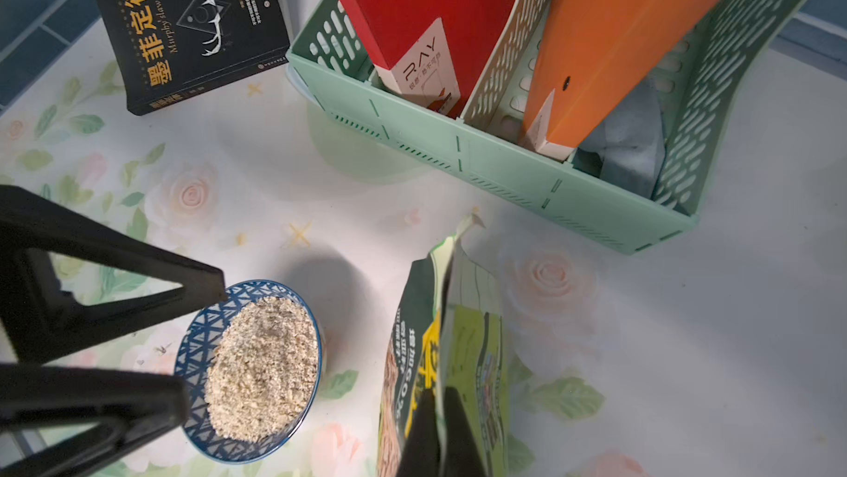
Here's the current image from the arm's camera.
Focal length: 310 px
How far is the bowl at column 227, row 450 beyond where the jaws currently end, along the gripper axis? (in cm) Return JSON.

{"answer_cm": 7.0}

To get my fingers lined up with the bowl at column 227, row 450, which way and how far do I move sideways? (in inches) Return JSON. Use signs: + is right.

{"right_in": -5.9}

